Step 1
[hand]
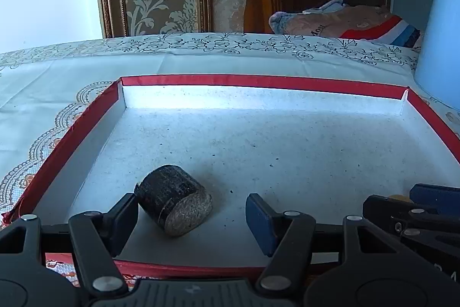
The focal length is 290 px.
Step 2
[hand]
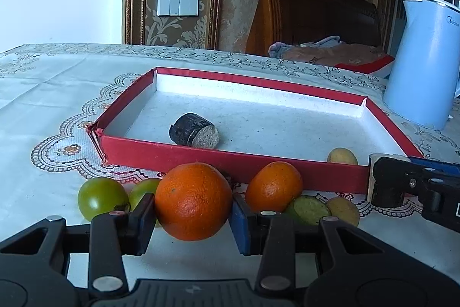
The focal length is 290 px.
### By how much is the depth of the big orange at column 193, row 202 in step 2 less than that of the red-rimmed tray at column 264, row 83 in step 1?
0.141 m

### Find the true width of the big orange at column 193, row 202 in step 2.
approx. 0.037 m

